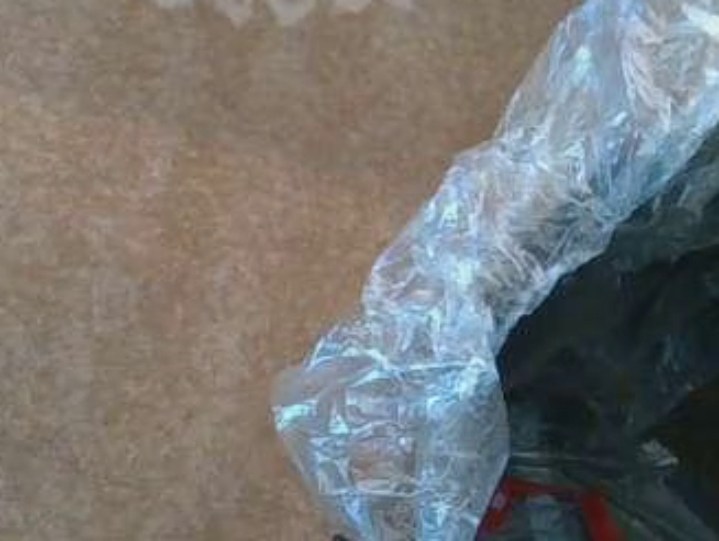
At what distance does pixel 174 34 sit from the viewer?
598 mm

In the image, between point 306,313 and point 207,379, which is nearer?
point 207,379

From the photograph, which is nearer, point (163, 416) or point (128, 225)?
point (163, 416)

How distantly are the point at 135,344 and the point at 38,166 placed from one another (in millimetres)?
126

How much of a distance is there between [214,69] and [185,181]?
9.4 centimetres

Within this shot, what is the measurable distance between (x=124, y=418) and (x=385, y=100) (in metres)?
0.302

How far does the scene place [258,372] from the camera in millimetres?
503

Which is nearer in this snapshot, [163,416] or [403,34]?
[163,416]

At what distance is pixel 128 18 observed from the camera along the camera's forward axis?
1.938ft

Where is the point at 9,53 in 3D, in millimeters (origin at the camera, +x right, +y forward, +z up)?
(-219, 547, 134)

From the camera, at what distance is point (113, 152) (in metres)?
0.539

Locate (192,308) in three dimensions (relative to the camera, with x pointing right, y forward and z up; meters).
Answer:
(-0.099, 0.507, -0.023)

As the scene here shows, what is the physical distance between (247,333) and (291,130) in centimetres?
15.5

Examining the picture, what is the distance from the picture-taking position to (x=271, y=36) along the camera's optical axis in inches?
24.66

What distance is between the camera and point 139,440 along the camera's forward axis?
1.510 ft

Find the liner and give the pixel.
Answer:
[557,181]

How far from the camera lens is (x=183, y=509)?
0.451 meters

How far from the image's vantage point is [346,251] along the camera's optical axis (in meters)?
0.563
